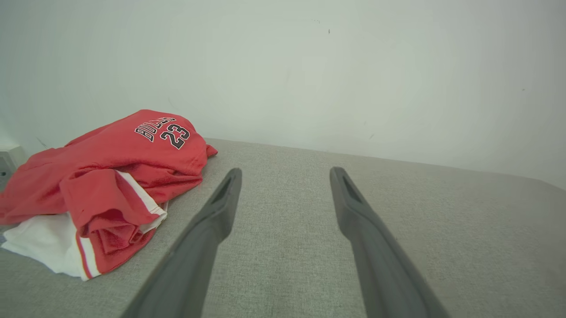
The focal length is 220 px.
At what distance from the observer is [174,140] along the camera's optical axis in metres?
0.311

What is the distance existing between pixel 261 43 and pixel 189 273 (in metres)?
0.584

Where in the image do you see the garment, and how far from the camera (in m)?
(110, 176), 0.208 m

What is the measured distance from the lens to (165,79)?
57.2cm

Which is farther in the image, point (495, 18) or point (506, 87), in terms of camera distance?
point (506, 87)

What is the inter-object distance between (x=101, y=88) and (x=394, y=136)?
34.05 inches

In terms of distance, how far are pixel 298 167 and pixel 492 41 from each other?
0.613 metres

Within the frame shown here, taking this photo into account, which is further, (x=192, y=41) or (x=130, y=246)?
(x=192, y=41)

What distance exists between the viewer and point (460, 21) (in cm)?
49.2

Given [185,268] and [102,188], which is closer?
[185,268]

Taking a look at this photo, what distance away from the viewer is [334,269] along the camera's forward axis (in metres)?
0.224

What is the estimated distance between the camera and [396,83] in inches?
22.21

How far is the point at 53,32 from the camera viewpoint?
0.516 meters

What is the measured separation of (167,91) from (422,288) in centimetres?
68.9

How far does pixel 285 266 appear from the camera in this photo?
0.222 meters

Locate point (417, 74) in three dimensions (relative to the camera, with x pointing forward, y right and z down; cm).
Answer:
(55.3, 35.7, -25.2)

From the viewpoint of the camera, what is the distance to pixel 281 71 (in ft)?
1.830

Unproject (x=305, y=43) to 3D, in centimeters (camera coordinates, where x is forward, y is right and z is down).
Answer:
(52.5, 5.6, -31.6)
